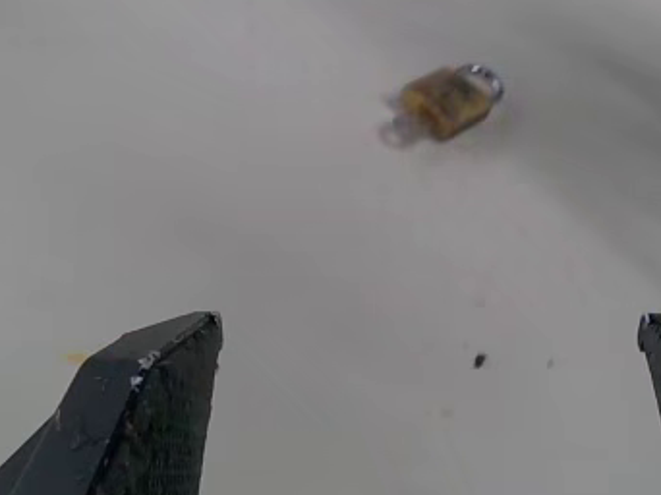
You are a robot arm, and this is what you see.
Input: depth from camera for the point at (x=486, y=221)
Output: 23 cm from the camera.
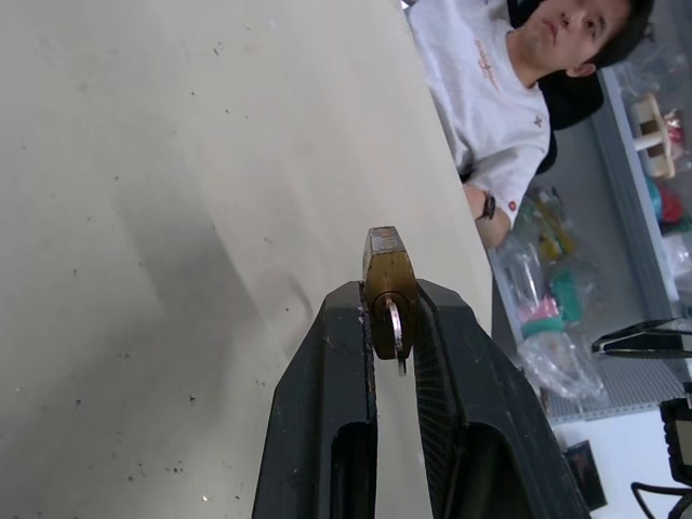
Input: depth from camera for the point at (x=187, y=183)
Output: 11 cm from the camera.
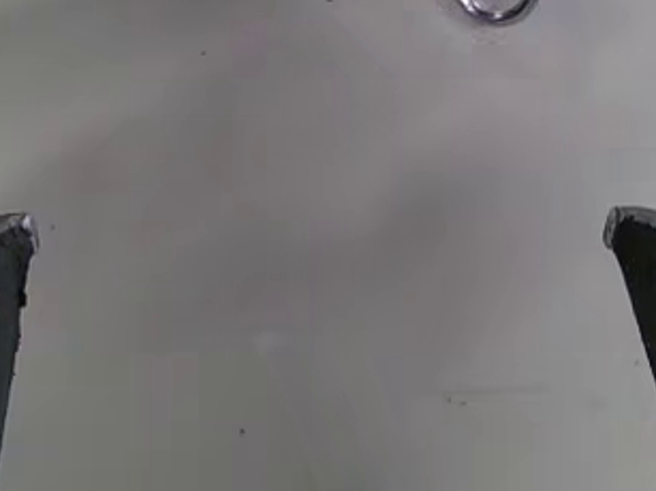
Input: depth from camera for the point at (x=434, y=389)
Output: 15 cm from the camera.
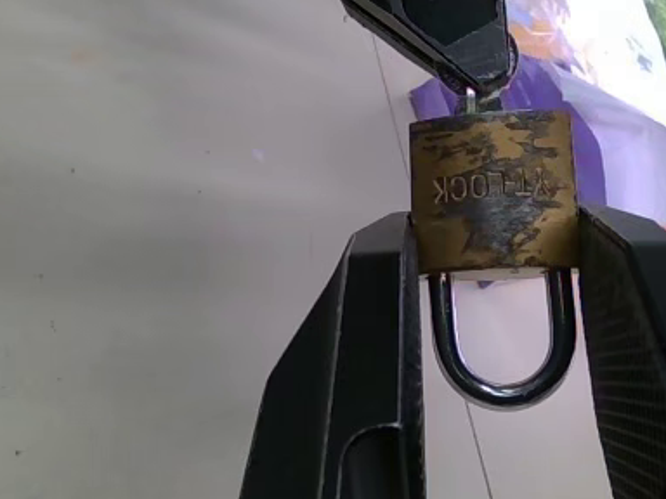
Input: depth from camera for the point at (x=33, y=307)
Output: 20 cm from the camera.
